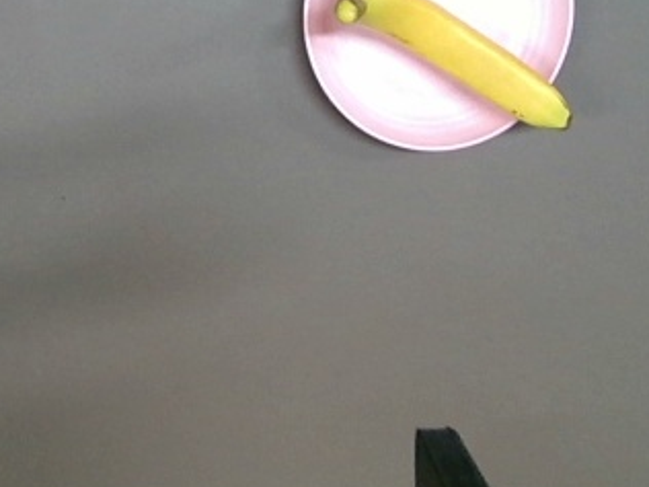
In the actual world, the surface at (72,266) is how far from the surface at (594,274)? A rough figure will do. Tell me briefly. Somewhere around 42 centimeters.
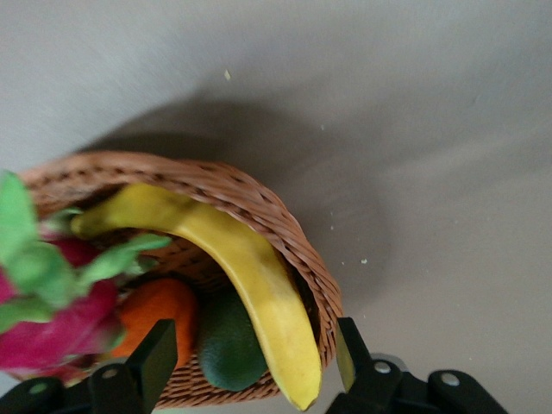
In the actual world, the surface at (297,205) is how far from the surface at (254,262)? A rough figure will do. Tell me briefly. Somewhere around 7 centimeters.
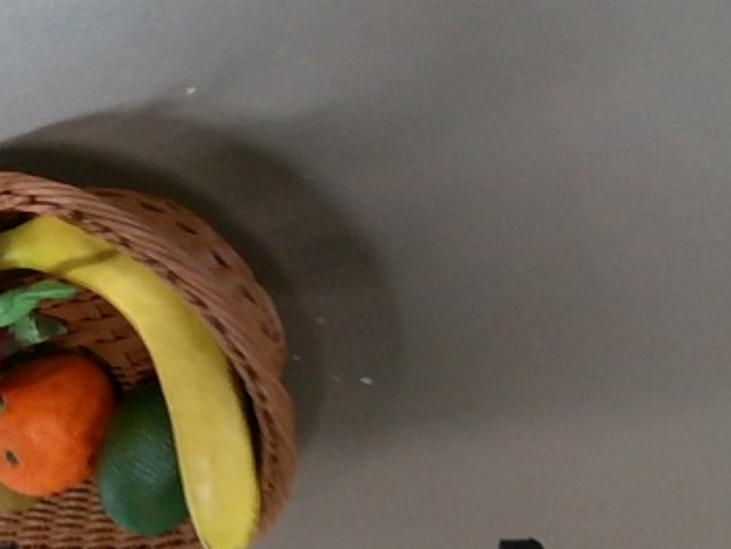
In the actual world, the surface at (631,298) is how far from the surface at (342,19)? A rough figure will do. Tell me briefly. Somewhere around 17 centimeters.
